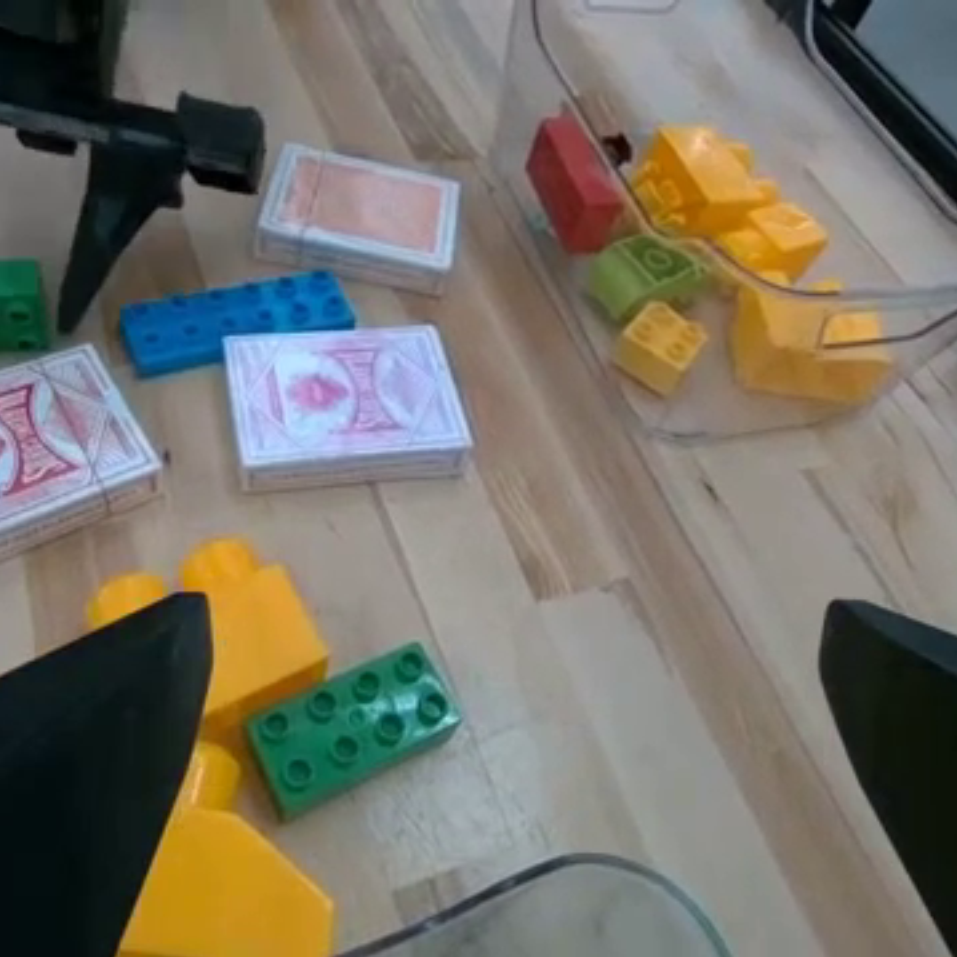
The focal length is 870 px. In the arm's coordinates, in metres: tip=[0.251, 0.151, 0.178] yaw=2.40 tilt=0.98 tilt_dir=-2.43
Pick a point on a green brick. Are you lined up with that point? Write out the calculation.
Green brick: pixel (377, 715)
Going straight down, the gripper lands at: (362, 901)
Error right in the image ≈ -0.001 m
Error up in the image ≈ 0.052 m
Image right, in the arm's axes = (cos(yaw), sin(yaw)) = (cos(2.40), sin(2.40)) = (-0.737, 0.675)
Image up, in the arm's axes = (-sin(yaw), cos(yaw)) = (-0.675, -0.737)
Move = error right * image right + error up * image up = -0.001 * (-0.737, 0.675) + 0.052 * (-0.675, -0.737) = (-0.034, -0.039) m
Goal = tip + move = (0.251, 0.151) + (-0.034, -0.039) = (0.217, 0.112) m
Length of the move = sqrt((-0.034)^2 + (-0.039)^2) = 0.052 m
Lined up (within 0.02 m)? 0.052 >= 0.02, so no
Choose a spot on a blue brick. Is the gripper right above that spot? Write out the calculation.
Blue brick: pixel (177, 329)
Going straight down, the gripper lands at: (362, 901)
Error right in the image ≈ -0.092 m
Error up in the image ≈ 0.213 m
Image right, in the arm's axes = (cos(yaw), sin(yaw)) = (cos(2.40), sin(2.40)) = (-0.737, 0.675)
Image up, in the arm's axes = (-sin(yaw), cos(yaw)) = (-0.675, -0.737)
Move = error right * image right + error up * image up = -0.092 * (-0.737, 0.675) + 0.213 * (-0.675, -0.737) = (-0.076, -0.219) m
Goal = tip + move = (0.251, 0.151) + (-0.076, -0.219) = (0.175, -0.068) m
Length of the move = sqrt((-0.076)^2 + (-0.219)^2) = 0.232 m
Lined up (within 0.02 m)? 0.232 >= 0.02, so no
